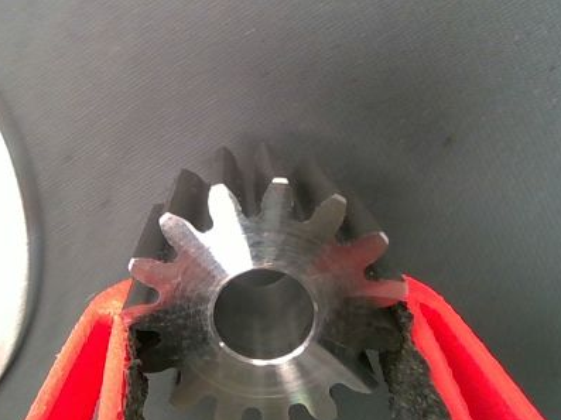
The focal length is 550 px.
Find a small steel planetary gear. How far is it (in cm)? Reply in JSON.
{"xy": [269, 310], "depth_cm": 8.7}
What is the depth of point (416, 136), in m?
0.115
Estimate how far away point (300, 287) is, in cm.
8.5
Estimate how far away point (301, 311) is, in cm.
8.3
